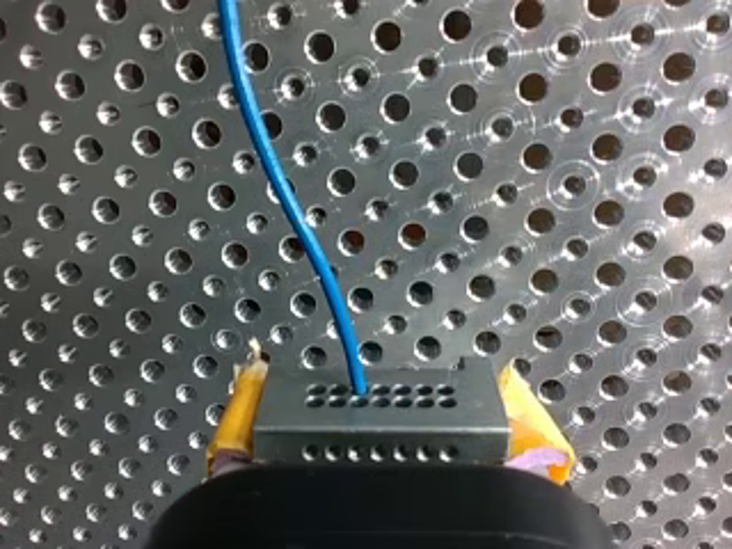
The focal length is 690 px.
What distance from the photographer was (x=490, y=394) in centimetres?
10.9

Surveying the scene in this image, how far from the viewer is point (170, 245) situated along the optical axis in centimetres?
23.2

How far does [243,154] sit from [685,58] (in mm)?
133

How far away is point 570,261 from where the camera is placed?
21.8 cm

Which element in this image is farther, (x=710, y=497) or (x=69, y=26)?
(x=710, y=497)

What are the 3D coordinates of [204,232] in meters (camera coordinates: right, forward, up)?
(-0.054, 0.232, 0.014)

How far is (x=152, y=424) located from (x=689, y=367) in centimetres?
19.1

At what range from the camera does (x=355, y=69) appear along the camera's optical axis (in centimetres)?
20.8

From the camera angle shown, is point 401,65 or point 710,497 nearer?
point 401,65

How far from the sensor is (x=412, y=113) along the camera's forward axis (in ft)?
0.68

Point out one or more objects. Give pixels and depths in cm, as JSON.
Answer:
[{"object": "connector", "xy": [380, 417], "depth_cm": 10.5}]

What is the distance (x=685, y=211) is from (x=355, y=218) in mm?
101

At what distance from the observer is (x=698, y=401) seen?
0.23 m

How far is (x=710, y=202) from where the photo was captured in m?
0.21

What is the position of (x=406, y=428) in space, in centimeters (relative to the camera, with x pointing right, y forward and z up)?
(0.6, 10.3, -2.3)

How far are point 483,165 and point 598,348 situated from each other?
0.236 ft

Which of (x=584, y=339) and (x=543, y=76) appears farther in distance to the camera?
(x=584, y=339)

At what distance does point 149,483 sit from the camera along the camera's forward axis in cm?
26.7
